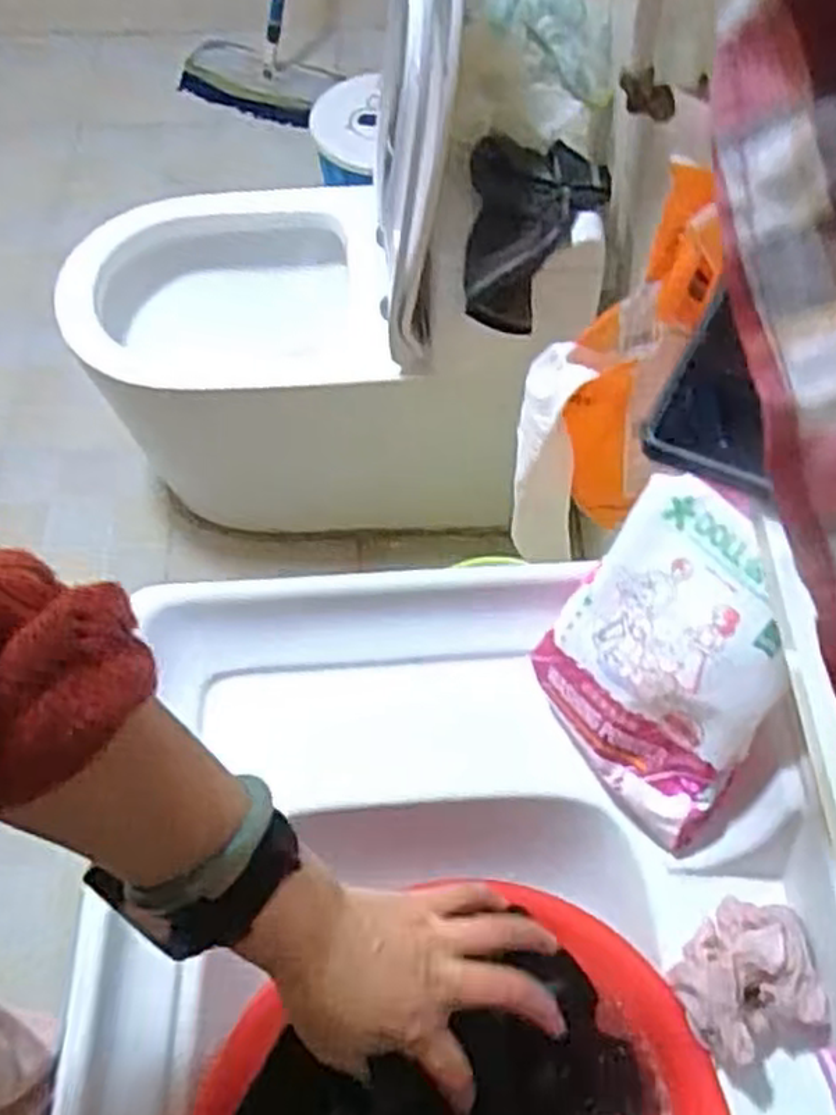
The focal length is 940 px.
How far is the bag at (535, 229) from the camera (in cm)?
106.6
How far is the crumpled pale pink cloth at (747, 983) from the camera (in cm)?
58.2
